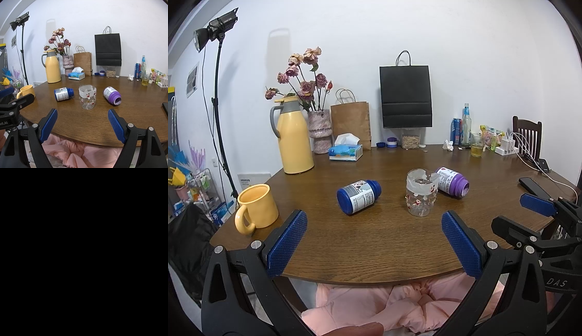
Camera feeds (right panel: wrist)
**Between point column 339, row 107 and the blue bottle @ column 359, row 196, which is at greater depth?**
That would be point column 339, row 107.

**how much further is the yellow thermos @ column 295, row 137 than the purple bottle @ column 452, row 182 from the cam
Answer in m.**
Just about 0.185 meters.

**What's the distance to the yellow mug @ column 255, row 209 from the camera position, in m?**
0.271 meters from the camera.

**Please report the distance between the lens and point column 456, row 115. Answer in m.**
I'd say 0.863 meters.

**Estimate the distance that separates the yellow mug @ column 255, row 209 and the purple bottle @ column 452, row 182. Answer in m.**
Roughly 0.474 meters in a straight line.

**Need depth of the brown table @ column 375, row 246 from the camera. Answer in m.**
Estimated at 0.262 meters.

